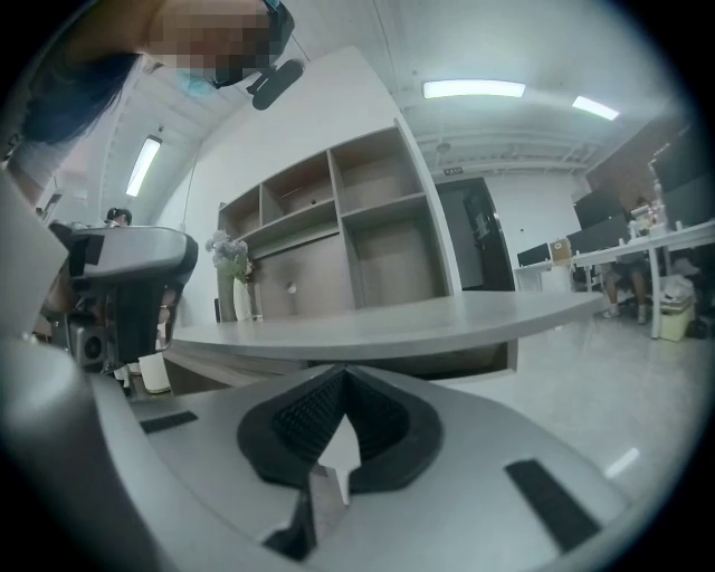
<question>Tell me how far into the scene the spot at 246,145 sits, measured from the camera.
a) 8 inches
b) 17 inches
c) 4 inches
d) 35 inches</question>
<answer>d</answer>
<question>Ranking the spot at 303,146 and the spot at 213,371 by distance from the camera, which comes out farther?
a) the spot at 213,371
b) the spot at 303,146</question>
<answer>b</answer>
<question>Estimate, in the real 3D scene, the distance from the spot at 478,247 to the spot at 246,145.
a) 351 inches
b) 79 inches
c) 166 inches</question>
<answer>c</answer>
